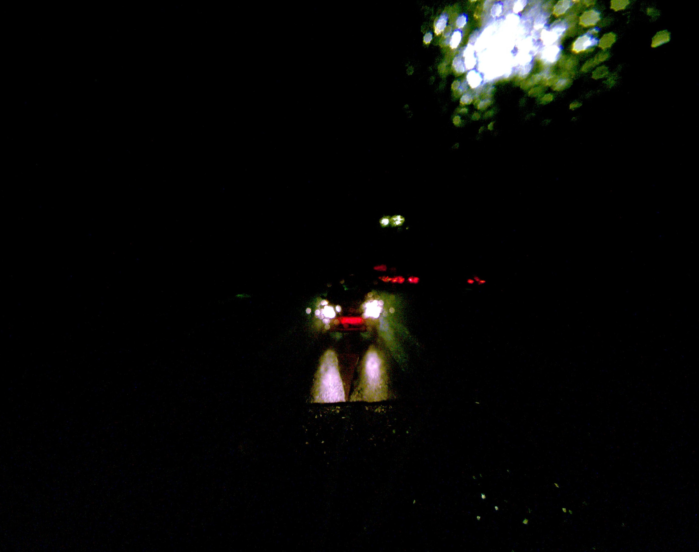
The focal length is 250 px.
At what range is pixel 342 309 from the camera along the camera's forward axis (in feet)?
20.8

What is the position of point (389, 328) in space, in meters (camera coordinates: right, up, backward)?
(1.23, -1.57, -7.76)

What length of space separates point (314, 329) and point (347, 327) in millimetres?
2065

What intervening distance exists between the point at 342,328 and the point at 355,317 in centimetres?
43

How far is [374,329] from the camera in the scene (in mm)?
6565

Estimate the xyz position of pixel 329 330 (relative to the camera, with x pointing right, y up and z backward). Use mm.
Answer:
(-553, -1322, -6289)

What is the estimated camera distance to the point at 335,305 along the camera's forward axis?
6.68m

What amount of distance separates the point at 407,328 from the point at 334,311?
2642 millimetres

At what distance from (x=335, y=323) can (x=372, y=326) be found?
106 centimetres

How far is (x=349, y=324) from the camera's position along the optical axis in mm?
6178

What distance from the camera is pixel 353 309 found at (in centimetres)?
622

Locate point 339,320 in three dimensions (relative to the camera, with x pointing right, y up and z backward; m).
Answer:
(-0.29, -1.07, -6.26)

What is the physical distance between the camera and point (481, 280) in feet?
87.2

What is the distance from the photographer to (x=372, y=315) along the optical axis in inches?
259

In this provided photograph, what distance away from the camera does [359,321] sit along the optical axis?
636 centimetres

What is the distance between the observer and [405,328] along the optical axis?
7.86 meters
